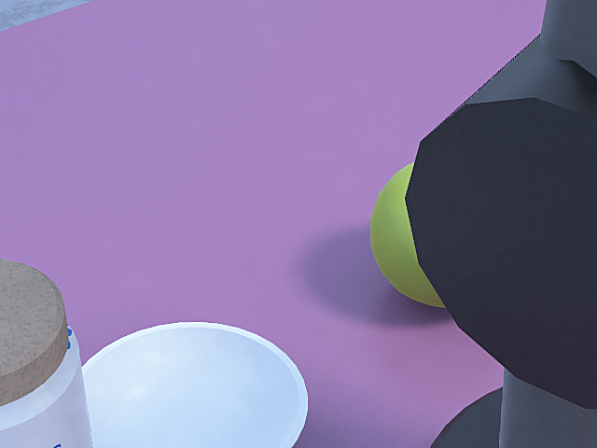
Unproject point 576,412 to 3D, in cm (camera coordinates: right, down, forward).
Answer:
(8.4, 5.7, 51.0)

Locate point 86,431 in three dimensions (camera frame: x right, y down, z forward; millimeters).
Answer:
(-66, 64, 526)

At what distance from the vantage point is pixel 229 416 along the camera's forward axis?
657mm

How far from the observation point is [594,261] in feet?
1.474

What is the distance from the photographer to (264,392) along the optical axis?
25.87 inches

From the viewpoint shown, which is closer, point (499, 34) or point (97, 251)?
point (97, 251)

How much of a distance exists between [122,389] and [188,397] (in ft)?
0.086

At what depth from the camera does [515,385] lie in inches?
20.90

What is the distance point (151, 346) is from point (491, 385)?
0.135 metres

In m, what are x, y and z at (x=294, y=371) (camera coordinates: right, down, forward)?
(-0.002, 0.056, 0.646)

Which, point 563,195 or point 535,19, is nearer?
point 563,195

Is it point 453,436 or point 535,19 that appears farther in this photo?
point 535,19

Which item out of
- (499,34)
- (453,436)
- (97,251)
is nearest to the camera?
(453,436)

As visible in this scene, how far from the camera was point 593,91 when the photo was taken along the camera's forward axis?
0.433 metres

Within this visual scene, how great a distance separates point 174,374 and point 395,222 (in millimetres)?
107

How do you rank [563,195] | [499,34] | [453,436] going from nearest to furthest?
[563,195]
[453,436]
[499,34]

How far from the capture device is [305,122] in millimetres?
816

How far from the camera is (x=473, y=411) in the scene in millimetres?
613

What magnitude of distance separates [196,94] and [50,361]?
1.176 ft

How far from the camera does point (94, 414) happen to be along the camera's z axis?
64.8 centimetres

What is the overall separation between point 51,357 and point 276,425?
0.550ft

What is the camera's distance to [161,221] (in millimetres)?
759
